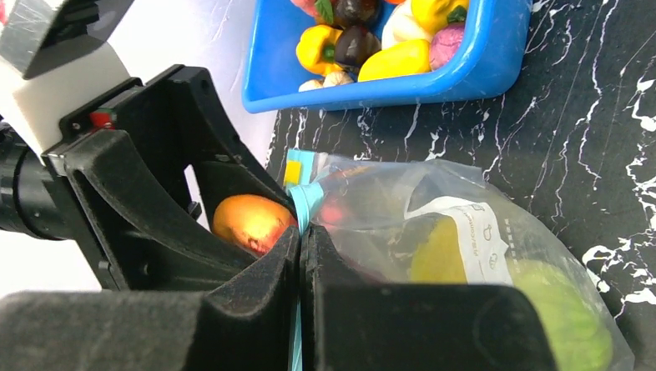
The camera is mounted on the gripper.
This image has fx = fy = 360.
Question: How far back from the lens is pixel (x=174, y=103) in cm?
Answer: 17.3 cm.

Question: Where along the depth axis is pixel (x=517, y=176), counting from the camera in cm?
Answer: 34.0 cm.

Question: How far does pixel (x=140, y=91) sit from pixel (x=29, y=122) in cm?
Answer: 4.3 cm.

